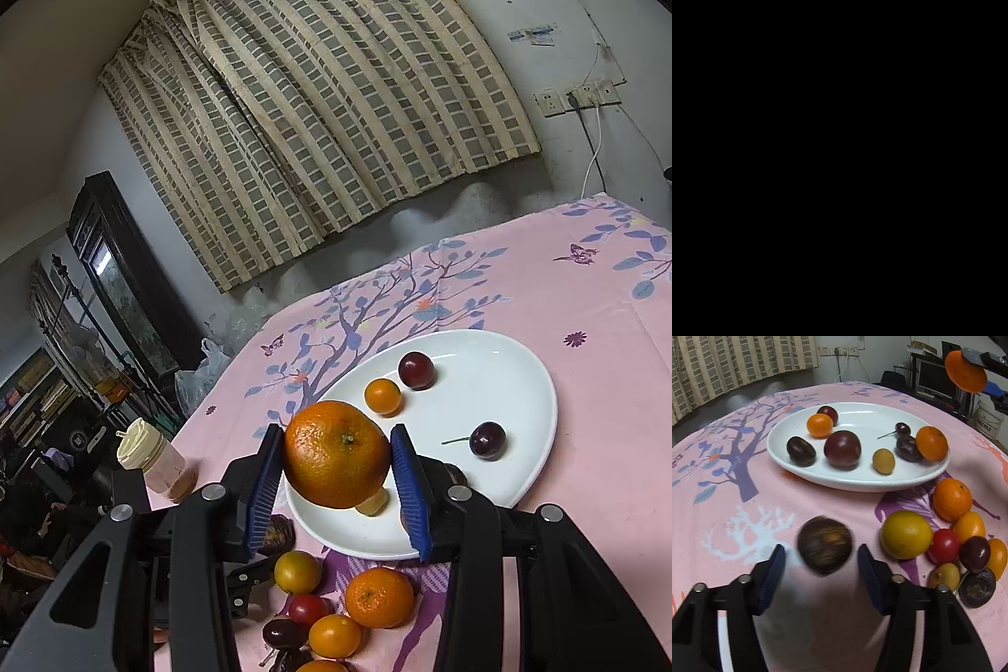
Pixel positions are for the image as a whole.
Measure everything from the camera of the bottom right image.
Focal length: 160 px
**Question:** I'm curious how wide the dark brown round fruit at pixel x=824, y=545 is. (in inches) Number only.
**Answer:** 1.6

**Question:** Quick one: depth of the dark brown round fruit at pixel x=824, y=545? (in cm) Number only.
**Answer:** 10.2

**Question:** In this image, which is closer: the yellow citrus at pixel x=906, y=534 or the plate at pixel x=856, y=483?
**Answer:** yellow citrus

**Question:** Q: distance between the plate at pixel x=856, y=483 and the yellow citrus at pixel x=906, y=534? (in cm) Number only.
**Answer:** 5.3

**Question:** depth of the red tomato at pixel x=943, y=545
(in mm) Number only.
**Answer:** 91

